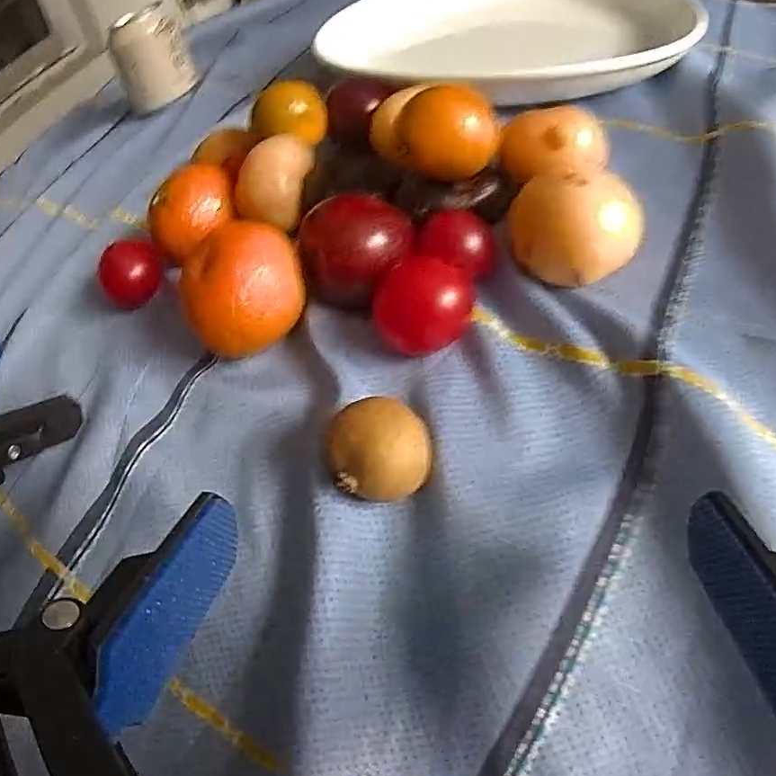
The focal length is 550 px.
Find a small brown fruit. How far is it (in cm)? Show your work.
Location: (379, 448)
Edge pixels: (325, 449), (433, 449)
Size in the image = 433 - 325 = 108 px
Real size: about 3.2 cm
Depth = focal length * real size / size in the image = 550 * 3.2 / 108 = 16.3 cm
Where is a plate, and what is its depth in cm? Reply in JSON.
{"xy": [514, 32], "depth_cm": 36.3}
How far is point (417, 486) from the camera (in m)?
0.16
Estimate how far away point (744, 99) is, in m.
0.27
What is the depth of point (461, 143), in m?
0.20
